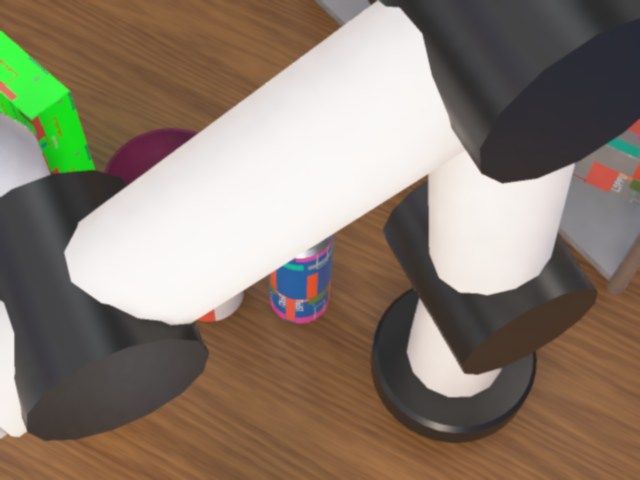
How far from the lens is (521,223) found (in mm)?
567

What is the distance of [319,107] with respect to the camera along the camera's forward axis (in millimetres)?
461

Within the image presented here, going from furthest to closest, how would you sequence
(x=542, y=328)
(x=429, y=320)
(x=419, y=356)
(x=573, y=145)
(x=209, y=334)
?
(x=209, y=334) > (x=419, y=356) > (x=429, y=320) > (x=542, y=328) > (x=573, y=145)

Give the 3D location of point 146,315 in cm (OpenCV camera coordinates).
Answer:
(-8.9, 3.9, 53.2)

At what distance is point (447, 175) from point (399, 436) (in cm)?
37.3

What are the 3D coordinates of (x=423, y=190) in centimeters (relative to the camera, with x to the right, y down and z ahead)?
(7.0, -3.3, 69.6)

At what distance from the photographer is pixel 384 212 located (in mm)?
962

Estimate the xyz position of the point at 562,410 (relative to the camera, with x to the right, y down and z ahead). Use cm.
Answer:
(20.6, 14.5, 87.5)

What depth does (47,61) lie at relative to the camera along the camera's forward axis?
3.394ft

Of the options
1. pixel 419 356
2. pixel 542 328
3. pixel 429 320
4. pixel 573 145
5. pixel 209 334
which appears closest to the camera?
pixel 573 145

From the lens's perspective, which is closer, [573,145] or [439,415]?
[573,145]

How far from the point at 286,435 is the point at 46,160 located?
0.989 feet

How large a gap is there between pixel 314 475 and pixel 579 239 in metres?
0.32

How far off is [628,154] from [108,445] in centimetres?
51.2

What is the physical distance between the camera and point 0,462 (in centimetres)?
84.3

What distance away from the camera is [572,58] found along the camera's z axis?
0.39 m

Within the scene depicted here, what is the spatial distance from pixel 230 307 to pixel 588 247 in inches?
12.95

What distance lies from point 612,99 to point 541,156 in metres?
0.04

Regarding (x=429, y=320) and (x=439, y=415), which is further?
(x=439, y=415)

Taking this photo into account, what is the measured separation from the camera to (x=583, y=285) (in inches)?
26.28

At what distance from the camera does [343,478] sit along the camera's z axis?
0.84 meters

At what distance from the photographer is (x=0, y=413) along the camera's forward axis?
1.784 feet

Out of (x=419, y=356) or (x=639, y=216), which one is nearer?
(x=419, y=356)
